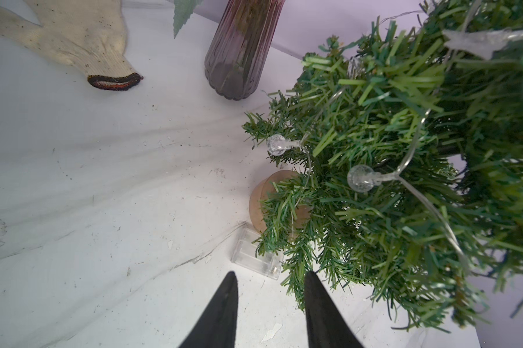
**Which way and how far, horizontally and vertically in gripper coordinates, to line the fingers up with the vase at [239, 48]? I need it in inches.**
left 2.1 inches / up 4.3 inches

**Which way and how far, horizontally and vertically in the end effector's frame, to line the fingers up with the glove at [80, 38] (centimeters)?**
left 28.1 centimeters / up 12.2 centimeters

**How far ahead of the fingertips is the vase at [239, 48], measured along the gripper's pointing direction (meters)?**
roughly 0.273 meters

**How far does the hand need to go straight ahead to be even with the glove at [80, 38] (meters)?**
roughly 0.272 meters

